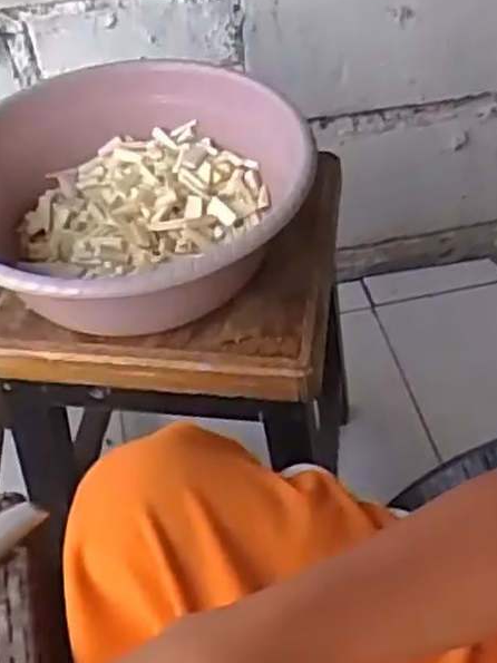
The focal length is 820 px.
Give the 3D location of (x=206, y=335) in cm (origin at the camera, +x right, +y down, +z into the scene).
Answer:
(-3.3, 0.3, 65.8)

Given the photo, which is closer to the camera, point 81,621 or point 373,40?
point 81,621

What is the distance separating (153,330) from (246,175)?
0.18 m

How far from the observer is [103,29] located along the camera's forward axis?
3.276 feet

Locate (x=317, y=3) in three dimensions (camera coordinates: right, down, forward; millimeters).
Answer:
(90, -427, 1038)

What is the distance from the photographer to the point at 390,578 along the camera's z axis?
1.188 ft

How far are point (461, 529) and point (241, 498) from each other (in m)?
0.17

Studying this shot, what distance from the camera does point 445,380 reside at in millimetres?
1194

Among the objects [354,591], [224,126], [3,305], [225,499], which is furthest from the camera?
[224,126]

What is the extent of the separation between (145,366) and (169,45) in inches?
21.80

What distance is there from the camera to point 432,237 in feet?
4.42

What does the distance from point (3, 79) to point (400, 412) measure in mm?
693

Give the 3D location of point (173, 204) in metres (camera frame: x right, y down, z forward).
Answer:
(-0.066, -0.112, 0.716)

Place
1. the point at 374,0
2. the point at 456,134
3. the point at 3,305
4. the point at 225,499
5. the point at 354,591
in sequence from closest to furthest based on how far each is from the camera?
1. the point at 354,591
2. the point at 225,499
3. the point at 3,305
4. the point at 374,0
5. the point at 456,134

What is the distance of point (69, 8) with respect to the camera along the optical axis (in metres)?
0.97

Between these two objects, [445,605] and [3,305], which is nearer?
[445,605]

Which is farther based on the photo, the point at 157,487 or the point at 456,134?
the point at 456,134

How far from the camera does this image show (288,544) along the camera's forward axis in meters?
0.50

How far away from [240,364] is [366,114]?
660 millimetres

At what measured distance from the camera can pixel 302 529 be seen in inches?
20.00

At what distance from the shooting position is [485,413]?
3.781ft

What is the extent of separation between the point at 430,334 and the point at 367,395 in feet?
0.55

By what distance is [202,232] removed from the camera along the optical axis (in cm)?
70.3
